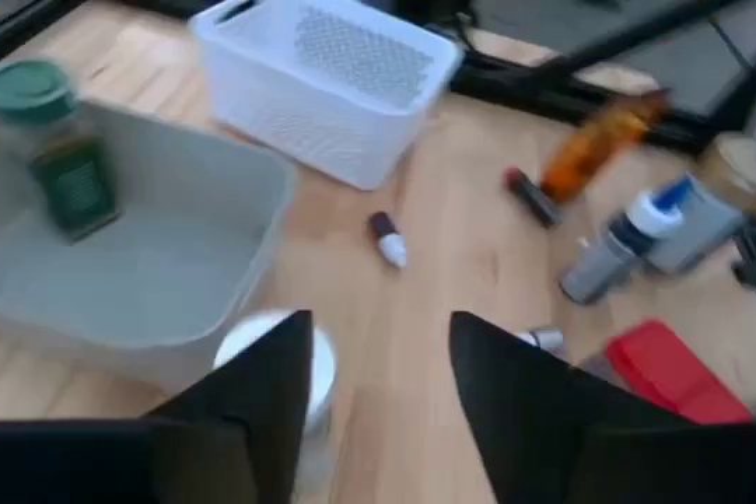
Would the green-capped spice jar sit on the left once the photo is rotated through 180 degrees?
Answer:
no
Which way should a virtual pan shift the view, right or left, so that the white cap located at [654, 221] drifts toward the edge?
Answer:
left
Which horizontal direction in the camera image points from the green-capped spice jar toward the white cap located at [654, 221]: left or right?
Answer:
right
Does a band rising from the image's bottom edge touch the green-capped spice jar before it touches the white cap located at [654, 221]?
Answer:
no
